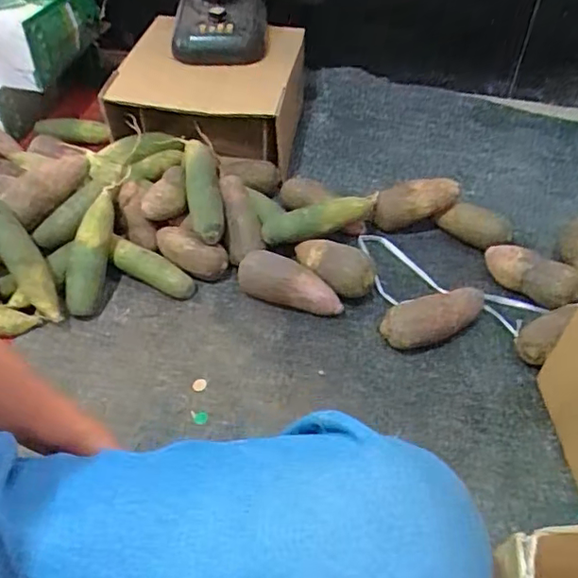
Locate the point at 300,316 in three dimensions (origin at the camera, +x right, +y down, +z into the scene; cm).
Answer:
(1.9, 4.4, 89.3)

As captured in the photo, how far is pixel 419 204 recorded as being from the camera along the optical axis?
99.5cm

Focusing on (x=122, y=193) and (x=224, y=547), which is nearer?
(x=224, y=547)

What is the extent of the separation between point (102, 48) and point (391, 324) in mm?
969

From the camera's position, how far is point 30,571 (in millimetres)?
268

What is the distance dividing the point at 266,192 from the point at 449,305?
0.40 m

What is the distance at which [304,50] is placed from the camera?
120.3 cm

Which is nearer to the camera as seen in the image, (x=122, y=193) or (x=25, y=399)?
(x=25, y=399)

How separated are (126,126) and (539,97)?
2.910 ft

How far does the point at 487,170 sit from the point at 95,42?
3.051 feet

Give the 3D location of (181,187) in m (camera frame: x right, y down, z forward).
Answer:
(-0.177, -0.168, 0.927)

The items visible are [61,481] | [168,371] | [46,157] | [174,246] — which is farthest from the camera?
[46,157]

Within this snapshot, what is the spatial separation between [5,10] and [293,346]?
81.2 centimetres

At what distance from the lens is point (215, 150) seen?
1163 mm

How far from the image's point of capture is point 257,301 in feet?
2.98

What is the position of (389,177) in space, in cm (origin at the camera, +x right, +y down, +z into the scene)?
(21.5, -23.9, 119.8)

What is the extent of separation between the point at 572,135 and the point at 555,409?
72.0 cm

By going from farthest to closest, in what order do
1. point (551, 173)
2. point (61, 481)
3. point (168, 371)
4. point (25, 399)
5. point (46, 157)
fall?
point (551, 173) → point (46, 157) → point (168, 371) → point (25, 399) → point (61, 481)

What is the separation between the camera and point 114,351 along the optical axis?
0.87 metres

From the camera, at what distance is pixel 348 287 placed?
2.975 feet

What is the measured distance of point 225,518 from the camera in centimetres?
24.2

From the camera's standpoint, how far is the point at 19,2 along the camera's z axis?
1018mm

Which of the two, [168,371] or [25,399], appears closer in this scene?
[25,399]
